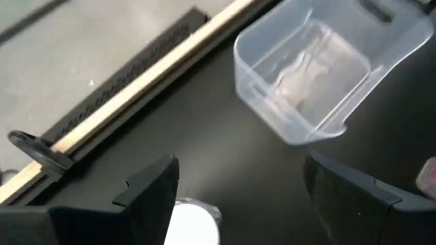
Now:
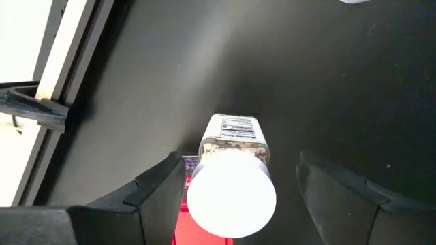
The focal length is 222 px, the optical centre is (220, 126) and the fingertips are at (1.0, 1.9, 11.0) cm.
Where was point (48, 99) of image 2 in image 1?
[61, 152]
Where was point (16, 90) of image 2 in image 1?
[40, 140]
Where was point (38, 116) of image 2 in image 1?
[46, 160]
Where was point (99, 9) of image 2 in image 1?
[129, 109]
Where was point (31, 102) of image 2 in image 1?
[46, 151]
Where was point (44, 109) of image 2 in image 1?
[53, 159]
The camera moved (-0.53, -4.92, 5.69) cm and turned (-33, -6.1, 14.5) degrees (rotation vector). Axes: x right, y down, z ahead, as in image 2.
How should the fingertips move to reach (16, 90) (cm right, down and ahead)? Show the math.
Match in image 1: (40, 140)
Lens distortion: small
With the camera's turn undone = (40, 140) rotated by (33, 6.1, -14.5) degrees = (58, 53)
Shift in x = 58 - 16 = 42 px
Pixels from centre = 58 - 220 = -162 px
Depth = (focal length * move right - pixels from centre * move ahead) / shift = (222 * (-0.53) - (-162) * 5.69) / 42 = (-117.66 - (-921.78)) / 42 = 804.12 / 42 = 19.1 cm
Right of the camera: about -17.8 cm
Down from the camera: about -3.1 cm
Offset = (right, down, depth) - fingertips = (-17.8, -3.1, 19.1) - (1.0, 1.9, 11.0) = (-18.8, -5.0, 8.1) cm
Between the fingers? no
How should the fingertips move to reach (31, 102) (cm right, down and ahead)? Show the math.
Match in image 1: (46, 151)
Lens distortion: small
With the camera's turn undone = (46, 151) rotated by (33, 6.1, -14.5) degrees = (69, 62)
Shift in y = 62 - 102 = -40 px
Pixels from centre = 62 - 126 = -64 px
Depth = (focal length * move down - pixels from centre * move ahead) / shift = (222 * (-4.92) - (-64) * 5.69) / (-40) = (-1092.24 - (-364.16)) / (-40) = -728.08 / (-40) = 18.2 cm
Right of the camera: about -15.7 cm
Down from the camera: about -2.0 cm
Offset = (right, down, depth) - fingertips = (-15.7, -2.0, 18.2) - (1.0, 1.9, 11.0) = (-16.7, -3.9, 7.2) cm
Between the fingers? no
